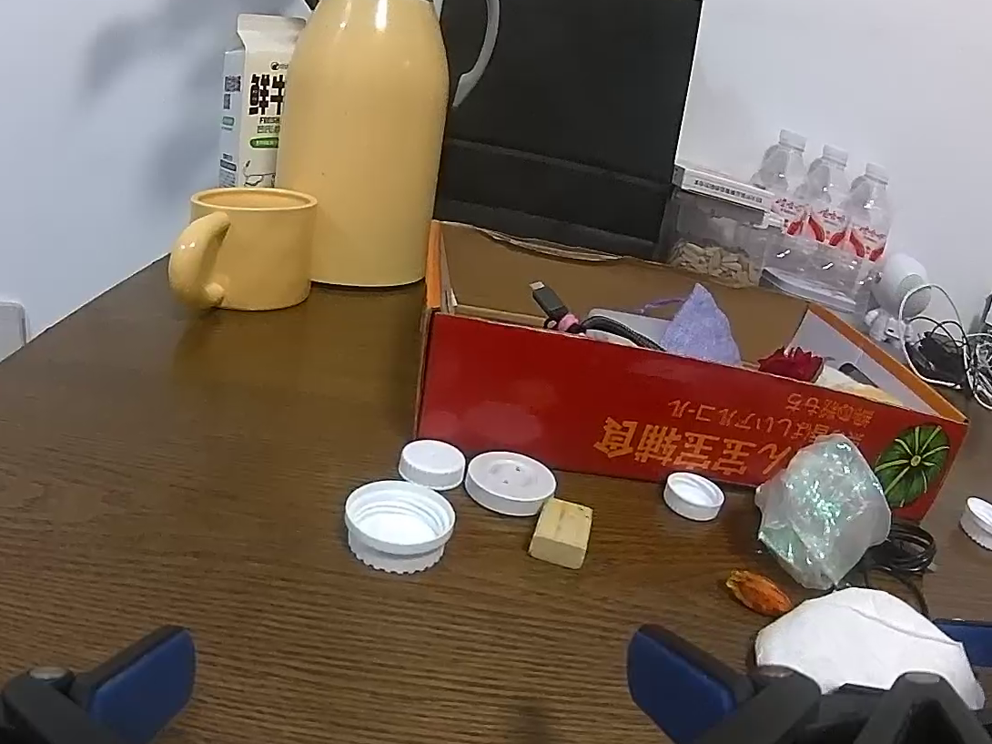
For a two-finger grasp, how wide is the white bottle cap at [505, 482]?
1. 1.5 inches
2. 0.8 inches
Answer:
1
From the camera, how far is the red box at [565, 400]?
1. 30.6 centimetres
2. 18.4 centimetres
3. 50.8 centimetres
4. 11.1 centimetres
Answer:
1
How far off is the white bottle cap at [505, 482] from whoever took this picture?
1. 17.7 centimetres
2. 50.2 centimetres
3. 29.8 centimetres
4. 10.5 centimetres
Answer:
3
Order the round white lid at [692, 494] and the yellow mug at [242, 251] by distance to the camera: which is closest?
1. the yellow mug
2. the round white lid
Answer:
2
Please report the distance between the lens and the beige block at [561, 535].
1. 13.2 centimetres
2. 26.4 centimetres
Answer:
2
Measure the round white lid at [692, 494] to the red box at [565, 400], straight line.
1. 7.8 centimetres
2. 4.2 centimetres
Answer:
1
